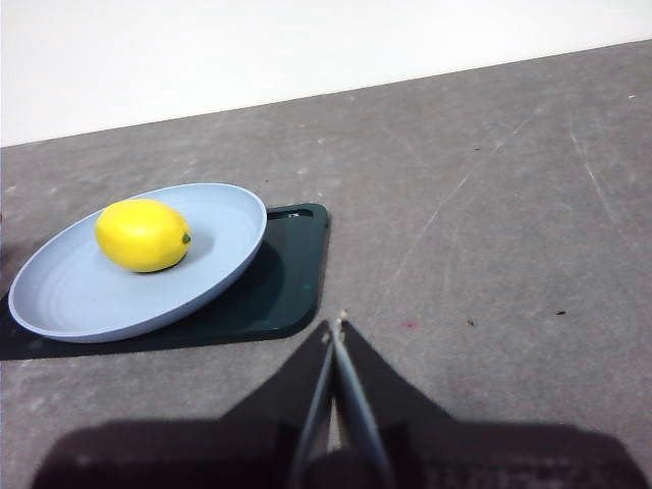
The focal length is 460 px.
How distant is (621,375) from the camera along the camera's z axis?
0.772 feet

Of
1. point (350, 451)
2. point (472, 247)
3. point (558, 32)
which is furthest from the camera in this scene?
point (558, 32)

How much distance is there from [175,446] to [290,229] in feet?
1.145

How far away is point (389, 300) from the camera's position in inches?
12.26

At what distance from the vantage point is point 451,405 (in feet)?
0.782

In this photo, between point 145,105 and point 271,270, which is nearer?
point 271,270

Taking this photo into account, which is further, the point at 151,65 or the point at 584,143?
the point at 151,65

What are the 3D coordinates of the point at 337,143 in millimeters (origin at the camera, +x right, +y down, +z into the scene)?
(4, -122, 559)

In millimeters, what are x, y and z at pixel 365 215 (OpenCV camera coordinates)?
(28, -25, 408)

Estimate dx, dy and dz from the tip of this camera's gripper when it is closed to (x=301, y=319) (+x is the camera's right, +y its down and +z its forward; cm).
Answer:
(-2.3, 2.1, 17.9)

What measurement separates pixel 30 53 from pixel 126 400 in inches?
26.78

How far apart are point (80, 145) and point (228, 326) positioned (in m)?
0.567

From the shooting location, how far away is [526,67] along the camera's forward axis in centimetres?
66.6

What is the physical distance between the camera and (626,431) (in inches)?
8.34

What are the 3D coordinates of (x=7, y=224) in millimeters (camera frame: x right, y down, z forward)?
(-371, -21, 523)

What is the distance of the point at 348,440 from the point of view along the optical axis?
105 mm

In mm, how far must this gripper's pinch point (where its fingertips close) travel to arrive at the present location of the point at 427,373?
150

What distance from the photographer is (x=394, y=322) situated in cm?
29.3

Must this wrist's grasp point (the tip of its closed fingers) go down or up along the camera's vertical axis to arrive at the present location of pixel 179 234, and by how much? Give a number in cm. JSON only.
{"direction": "up", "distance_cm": 3.6}

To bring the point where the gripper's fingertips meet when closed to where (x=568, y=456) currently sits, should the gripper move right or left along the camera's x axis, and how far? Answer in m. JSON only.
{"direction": "right", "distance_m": 0.026}

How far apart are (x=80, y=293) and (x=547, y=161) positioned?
41.9 centimetres

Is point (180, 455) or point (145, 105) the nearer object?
point (180, 455)

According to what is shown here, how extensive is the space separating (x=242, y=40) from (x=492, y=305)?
1.914ft

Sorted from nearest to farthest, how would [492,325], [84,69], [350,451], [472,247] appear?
[350,451] < [492,325] < [472,247] < [84,69]

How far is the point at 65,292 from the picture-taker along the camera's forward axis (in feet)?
1.193

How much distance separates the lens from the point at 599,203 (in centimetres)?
36.1

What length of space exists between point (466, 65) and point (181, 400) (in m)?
0.641
